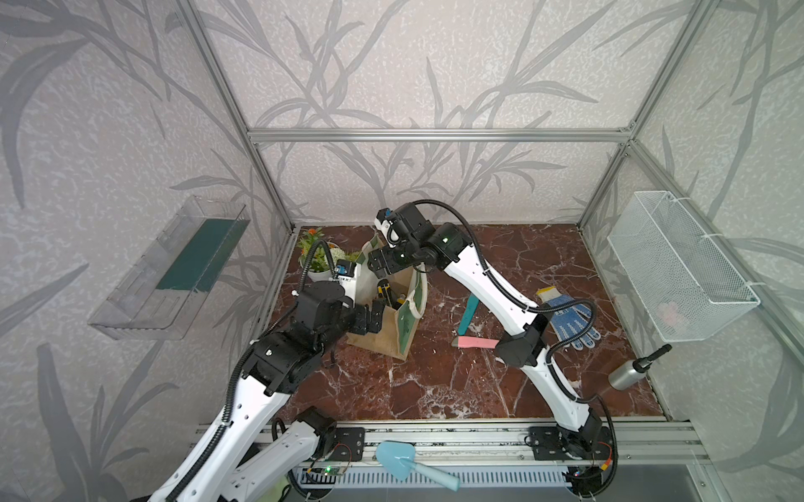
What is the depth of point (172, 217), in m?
0.70
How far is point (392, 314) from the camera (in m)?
0.71
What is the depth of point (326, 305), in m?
0.49
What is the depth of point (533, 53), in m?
0.81
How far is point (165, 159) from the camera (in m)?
0.69
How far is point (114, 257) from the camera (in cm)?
57.5
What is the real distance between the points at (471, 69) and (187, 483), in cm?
100.4
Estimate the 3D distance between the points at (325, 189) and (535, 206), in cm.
81.2
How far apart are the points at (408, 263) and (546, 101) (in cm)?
65.6
